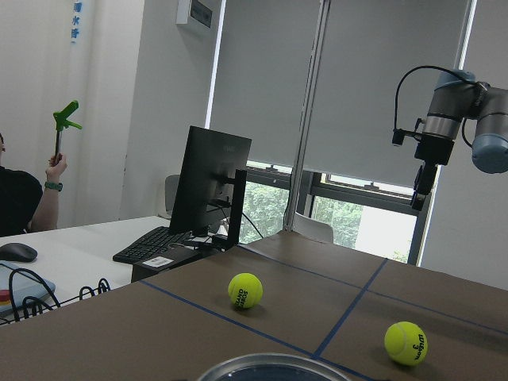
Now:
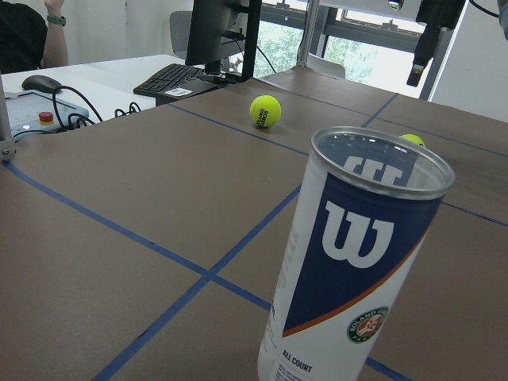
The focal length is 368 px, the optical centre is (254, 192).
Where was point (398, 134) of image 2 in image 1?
[393, 312]
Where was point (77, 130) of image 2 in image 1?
[22, 321]
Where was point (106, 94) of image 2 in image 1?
[82, 264]
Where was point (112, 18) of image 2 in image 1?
[110, 181]
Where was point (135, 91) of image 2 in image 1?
[114, 258]
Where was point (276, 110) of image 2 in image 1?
[256, 290]
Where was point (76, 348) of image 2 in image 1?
out of view
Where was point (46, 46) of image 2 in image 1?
[37, 209]
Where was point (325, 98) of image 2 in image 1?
[312, 267]
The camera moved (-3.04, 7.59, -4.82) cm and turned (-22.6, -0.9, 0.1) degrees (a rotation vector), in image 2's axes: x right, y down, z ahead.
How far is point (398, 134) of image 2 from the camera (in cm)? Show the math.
Match in image 1: (393, 312)
Lens distortion: small
Corrected for the turn = (393, 312) rotated by (22.6, 0.9, -0.1) degrees = (393, 163)
Shift in y = 163 − 134 = 29 px
Pixels from centre = 163 − 192 = -29 px
Depth = (focal length × move down − pixels from centre × move ahead) / shift = (368 × 7.59 − (-29) × (-4.82)) / 29 = (2793.12 − 139.78) / 29 = 2653.34 / 29 = 91.5 cm
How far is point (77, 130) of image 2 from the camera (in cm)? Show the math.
Match in image 1: (22, 321)
Lens distortion: small
Corrected for the turn = (22, 321) rotated by (22.6, 0.9, -0.1) degrees = (42, 171)
Shift in y = 171 − 130 = 41 px
Pixels from centre = 171 − 192 = -21 px
Depth = (focal length × move down − pixels from centre × move ahead) / shift = (368 × 7.59 − (-21) × (-4.82)) / 41 = (2793.12 − 101.22) / 41 = 2691.9 / 41 = 65.7 cm
